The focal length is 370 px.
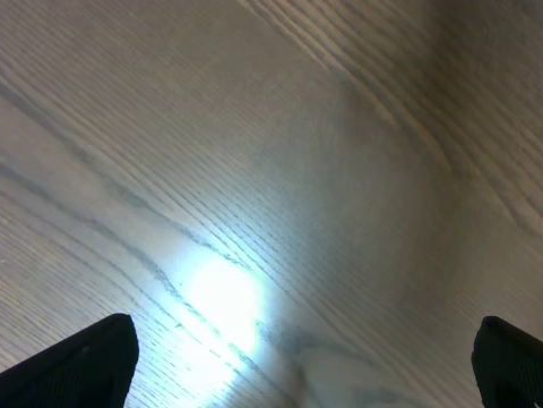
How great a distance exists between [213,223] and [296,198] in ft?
0.260

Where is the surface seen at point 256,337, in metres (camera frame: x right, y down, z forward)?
(-0.014, 0.125, 0.346)

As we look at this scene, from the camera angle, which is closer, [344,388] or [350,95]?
[350,95]

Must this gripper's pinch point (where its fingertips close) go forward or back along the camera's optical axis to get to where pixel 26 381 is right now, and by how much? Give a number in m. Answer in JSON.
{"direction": "back", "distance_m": 0.031}

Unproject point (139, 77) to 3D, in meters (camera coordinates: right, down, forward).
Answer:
(-0.115, -0.111, 0.332)

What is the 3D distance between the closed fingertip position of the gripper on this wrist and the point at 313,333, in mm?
262

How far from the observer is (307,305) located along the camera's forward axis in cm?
33.8

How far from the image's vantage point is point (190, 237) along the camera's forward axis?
34.2 centimetres

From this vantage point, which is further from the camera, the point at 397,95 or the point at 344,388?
the point at 344,388

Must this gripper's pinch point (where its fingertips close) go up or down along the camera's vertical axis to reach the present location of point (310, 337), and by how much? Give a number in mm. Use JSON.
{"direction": "down", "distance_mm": 90}

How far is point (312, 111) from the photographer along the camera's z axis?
0.321 m

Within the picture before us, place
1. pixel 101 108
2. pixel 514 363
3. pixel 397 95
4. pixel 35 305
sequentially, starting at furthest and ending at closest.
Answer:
pixel 35 305
pixel 101 108
pixel 397 95
pixel 514 363

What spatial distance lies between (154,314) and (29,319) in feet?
0.393

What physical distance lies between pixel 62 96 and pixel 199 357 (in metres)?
0.267

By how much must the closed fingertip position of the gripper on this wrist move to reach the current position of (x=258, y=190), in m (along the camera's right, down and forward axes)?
(-0.018, -0.046, 0.237)

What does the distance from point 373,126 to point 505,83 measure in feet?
0.395

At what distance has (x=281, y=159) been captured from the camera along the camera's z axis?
0.328 metres

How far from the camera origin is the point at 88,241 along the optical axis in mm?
351

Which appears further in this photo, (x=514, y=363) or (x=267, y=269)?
(x=267, y=269)

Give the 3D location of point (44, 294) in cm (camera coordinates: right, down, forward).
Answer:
(-21.2, 8.5, 36.1)

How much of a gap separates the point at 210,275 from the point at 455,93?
0.273 m

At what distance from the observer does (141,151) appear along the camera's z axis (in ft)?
1.110

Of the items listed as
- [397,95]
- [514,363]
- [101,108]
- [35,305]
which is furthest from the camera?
[35,305]

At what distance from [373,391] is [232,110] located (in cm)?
29.2

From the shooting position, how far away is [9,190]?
1.159 feet

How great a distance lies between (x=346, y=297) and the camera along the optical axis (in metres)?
0.334

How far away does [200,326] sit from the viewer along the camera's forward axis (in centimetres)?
35.0
